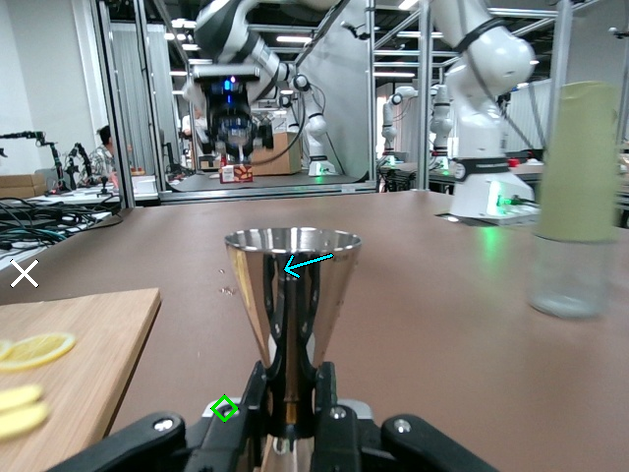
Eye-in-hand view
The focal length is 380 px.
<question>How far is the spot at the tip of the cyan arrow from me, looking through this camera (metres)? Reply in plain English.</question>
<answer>Its depth is about 0.101 metres.</answer>
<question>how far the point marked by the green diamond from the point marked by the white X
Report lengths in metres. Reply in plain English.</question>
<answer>My estimate is 0.693 metres.</answer>
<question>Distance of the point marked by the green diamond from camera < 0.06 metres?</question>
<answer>No</answer>
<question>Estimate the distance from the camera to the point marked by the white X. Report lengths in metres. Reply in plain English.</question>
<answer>Depth: 0.634 metres.</answer>
